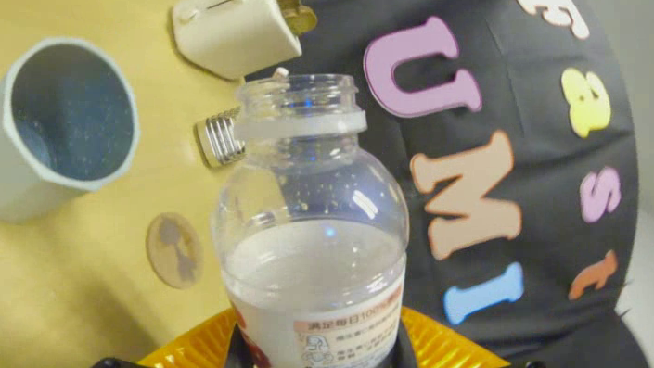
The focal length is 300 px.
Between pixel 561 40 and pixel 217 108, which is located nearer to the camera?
pixel 217 108

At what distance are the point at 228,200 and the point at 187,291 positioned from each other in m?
0.184

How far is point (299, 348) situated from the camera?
8.5cm

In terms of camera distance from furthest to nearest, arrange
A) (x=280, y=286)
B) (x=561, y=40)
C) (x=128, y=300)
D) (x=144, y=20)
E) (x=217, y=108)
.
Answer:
(x=561, y=40) > (x=217, y=108) > (x=144, y=20) > (x=128, y=300) > (x=280, y=286)

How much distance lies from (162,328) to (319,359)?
153mm

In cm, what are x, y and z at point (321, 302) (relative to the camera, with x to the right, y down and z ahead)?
(-0.2, 3.8, 8.0)

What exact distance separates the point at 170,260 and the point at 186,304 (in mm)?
45

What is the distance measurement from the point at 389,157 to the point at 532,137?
1.479 feet

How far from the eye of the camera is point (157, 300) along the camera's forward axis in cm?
18.1

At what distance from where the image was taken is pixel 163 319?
0.178 m

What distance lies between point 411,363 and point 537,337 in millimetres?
1182

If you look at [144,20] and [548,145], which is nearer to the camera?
[144,20]

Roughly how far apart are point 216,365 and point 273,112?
0.323 feet

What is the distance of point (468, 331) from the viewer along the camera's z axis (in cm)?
79.0

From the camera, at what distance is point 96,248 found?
14.8cm

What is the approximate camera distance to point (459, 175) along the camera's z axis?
754 mm

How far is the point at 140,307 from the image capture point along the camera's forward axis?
163 mm

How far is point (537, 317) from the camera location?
77.9 centimetres

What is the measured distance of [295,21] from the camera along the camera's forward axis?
0.444m

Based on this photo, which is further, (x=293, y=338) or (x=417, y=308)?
(x=417, y=308)

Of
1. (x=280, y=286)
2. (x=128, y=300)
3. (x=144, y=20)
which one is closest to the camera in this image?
(x=280, y=286)

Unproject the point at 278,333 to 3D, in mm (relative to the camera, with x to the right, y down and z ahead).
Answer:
(-15, 54, 84)

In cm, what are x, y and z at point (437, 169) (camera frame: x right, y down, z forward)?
(28.7, -4.5, 75.5)
